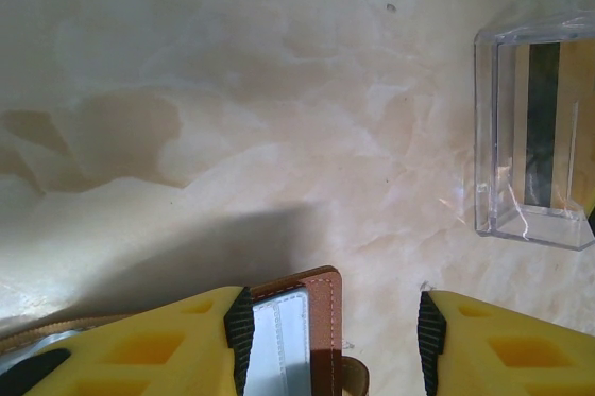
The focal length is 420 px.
shift to point the gripper at the card holder at (325, 323) = left: 0.1 inches, then down: 1.5 inches
the card holder at (325, 323) distance along gripper axis = 1.2 inches
